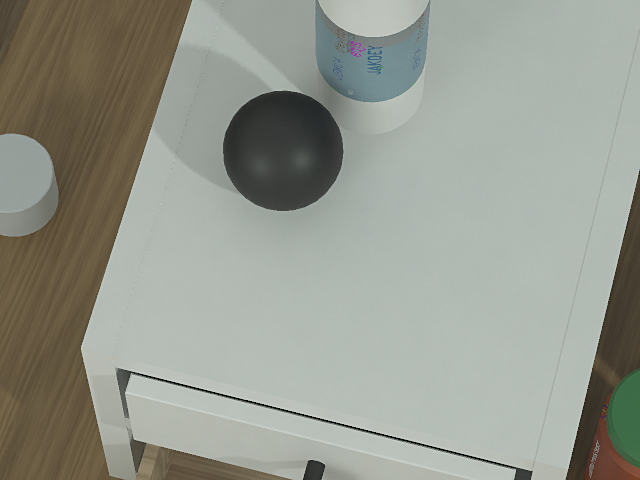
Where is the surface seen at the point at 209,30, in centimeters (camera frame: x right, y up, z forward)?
(-6.2, 11.8, 150.2)

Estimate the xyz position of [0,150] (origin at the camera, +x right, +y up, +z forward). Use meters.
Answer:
(-0.199, 0.056, 1.667)

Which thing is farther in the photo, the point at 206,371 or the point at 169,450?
the point at 169,450

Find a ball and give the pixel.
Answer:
[283, 150]

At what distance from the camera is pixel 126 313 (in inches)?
56.46

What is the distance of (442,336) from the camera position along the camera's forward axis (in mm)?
1429

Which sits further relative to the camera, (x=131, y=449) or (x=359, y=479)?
(x=131, y=449)

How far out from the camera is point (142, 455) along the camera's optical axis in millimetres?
1609

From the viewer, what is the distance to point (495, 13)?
1.507m

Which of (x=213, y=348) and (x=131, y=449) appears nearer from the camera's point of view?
(x=213, y=348)

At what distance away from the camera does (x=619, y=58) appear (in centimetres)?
149.6

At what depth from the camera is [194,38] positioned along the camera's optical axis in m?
1.500

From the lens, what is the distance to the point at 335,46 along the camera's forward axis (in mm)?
1396

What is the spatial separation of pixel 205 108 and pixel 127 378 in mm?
157

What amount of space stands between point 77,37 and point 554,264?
0.436m

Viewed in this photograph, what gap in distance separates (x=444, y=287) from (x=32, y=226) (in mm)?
345

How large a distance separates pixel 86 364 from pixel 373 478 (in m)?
0.168

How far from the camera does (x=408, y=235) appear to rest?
1.452 m
